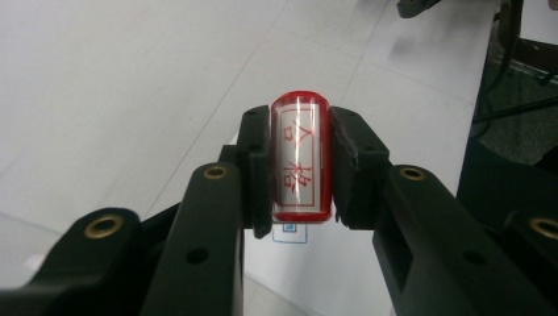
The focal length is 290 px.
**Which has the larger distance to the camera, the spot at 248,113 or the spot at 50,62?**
spot at 50,62

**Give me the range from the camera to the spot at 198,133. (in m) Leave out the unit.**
0.227

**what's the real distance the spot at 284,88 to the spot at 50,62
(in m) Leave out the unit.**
0.208

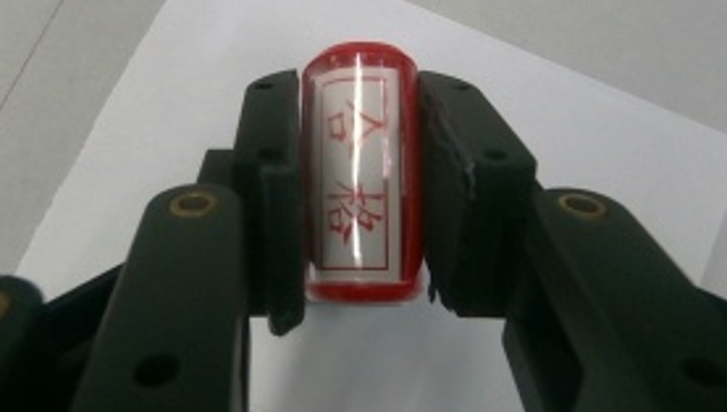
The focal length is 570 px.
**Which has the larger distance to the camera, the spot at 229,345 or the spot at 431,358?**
spot at 431,358

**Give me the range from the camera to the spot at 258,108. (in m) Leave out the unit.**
0.099

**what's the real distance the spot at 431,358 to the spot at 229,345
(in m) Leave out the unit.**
0.086

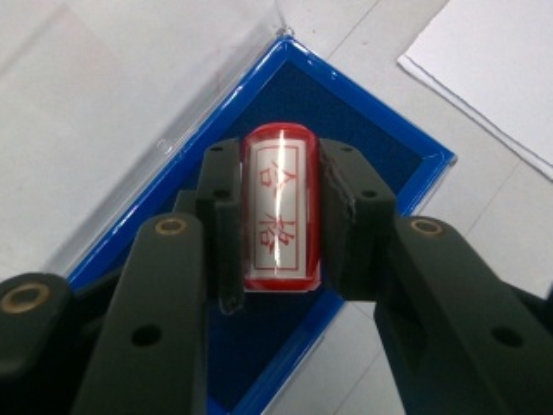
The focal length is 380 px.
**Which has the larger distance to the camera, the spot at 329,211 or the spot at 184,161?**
spot at 184,161

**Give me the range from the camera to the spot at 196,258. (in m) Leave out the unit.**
0.070

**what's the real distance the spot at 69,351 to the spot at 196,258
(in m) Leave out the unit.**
0.026

